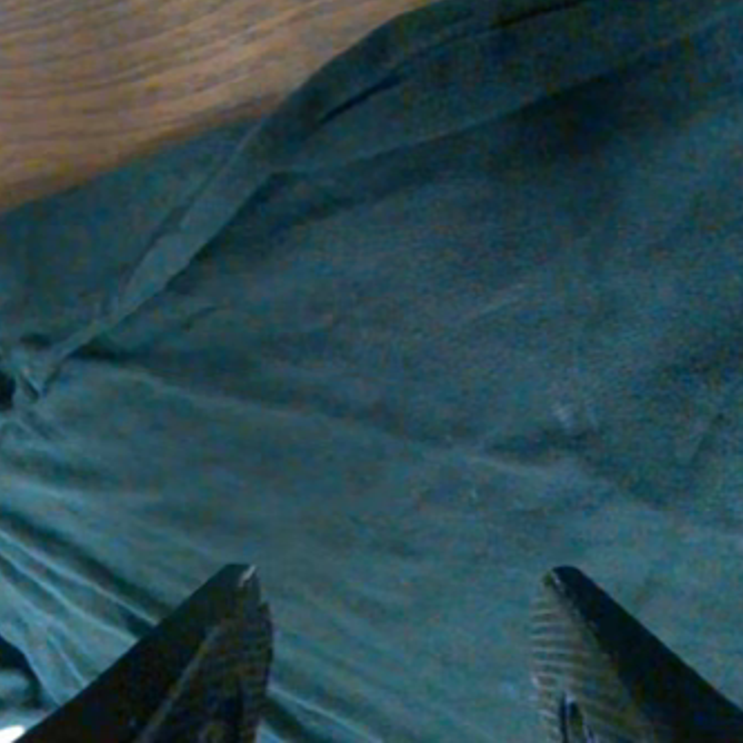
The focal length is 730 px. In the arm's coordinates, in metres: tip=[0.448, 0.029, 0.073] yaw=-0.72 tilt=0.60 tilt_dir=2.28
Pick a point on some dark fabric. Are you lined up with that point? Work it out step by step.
Dark fabric: at (574, 306)
Going straight down, the gripper lands at: (605, 395)
Offset right in the picture ≈ -0.009 m
Offset up in the picture ≈ 0.019 m
Picture right, in the arm's axes = (cos(yaw), sin(yaw)) = (cos(-0.72), sin(-0.72)) = (0.752, -0.659)
Picture up, in the arm's axes = (-sin(yaw), cos(yaw)) = (0.659, 0.752)
Move = offset right · picture right + offset up · picture up = -0.009 · (0.752, -0.659) + 0.019 · (0.659, 0.752) = (0.006, 0.020) m
New position = tip + move = (0.448, 0.029) + (0.006, 0.020) = (0.454, 0.049) m
Distance to move = √(0.006² + 0.020²) = 0.021 m
Lined up (within 0.02 m)? 0.021 ≥ 0.02, so no
